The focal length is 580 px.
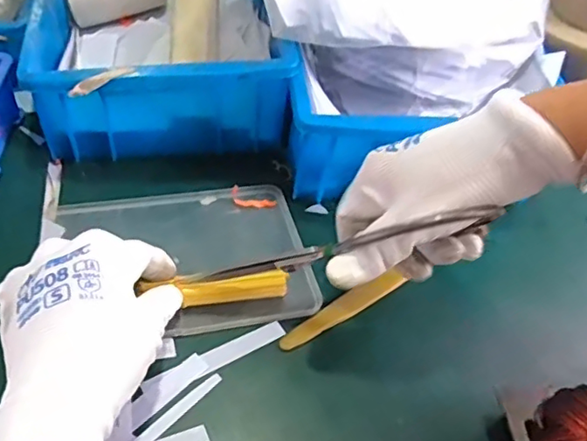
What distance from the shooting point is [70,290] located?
0.913 ft

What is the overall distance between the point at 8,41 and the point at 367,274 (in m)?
0.34

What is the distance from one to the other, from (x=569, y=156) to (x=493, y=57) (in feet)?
0.69

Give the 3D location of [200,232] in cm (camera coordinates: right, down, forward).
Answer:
(-7.0, 0.9, 42.8)

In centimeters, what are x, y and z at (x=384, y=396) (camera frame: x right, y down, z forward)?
(5.6, 11.0, 36.7)

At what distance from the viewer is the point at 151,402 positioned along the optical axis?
33.3 centimetres

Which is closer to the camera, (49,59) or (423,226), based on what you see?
(423,226)

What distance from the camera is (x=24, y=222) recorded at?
40.0 cm

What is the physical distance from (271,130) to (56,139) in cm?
16.7

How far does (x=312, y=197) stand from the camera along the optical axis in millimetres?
461

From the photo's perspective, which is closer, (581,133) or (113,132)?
(581,133)

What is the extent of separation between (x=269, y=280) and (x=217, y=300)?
38 mm

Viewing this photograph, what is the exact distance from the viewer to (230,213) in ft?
1.46

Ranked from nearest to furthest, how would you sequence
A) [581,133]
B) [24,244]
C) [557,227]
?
[581,133] → [24,244] → [557,227]

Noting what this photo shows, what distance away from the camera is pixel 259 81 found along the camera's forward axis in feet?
1.40

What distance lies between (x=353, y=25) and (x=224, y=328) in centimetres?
22.7

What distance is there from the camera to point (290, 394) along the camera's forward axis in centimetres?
35.3

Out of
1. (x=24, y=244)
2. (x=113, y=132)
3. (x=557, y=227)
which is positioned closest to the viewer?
(x=24, y=244)

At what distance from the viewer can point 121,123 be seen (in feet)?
1.42

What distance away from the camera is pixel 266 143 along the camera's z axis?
47.4 cm

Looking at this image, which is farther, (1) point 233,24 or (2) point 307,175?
(1) point 233,24

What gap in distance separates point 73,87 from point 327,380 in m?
0.26

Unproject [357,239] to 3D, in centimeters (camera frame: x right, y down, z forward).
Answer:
(3.3, 1.1, 31.7)
